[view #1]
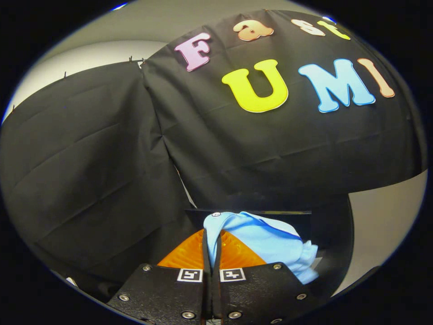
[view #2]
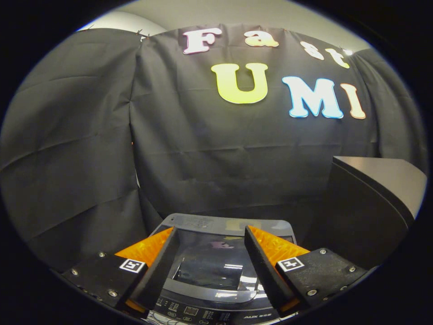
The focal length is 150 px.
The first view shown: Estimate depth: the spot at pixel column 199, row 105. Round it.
The spot at pixel column 199, row 105 sits 0.79 metres from the camera.

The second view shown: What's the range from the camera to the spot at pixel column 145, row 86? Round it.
The camera sees the spot at pixel column 145, row 86 at a depth of 0.66 metres.

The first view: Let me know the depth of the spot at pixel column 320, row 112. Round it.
The distance between the lens and the spot at pixel column 320, row 112 is 0.56 metres.

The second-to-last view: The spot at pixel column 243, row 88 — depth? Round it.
The photo places the spot at pixel column 243, row 88 at a depth of 0.69 metres.

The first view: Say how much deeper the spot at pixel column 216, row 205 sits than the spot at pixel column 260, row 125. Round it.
The range offset of the spot at pixel column 216, row 205 beyond the spot at pixel column 260, row 125 is 0.20 metres.

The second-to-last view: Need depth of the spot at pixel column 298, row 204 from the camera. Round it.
The spot at pixel column 298, row 204 lies at roughly 0.77 metres from the camera.

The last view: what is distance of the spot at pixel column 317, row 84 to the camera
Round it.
As far as I can tell, the spot at pixel column 317, row 84 is 0.62 metres from the camera.

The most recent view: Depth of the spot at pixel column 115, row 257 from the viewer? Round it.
The photo places the spot at pixel column 115, row 257 at a depth of 0.06 metres.

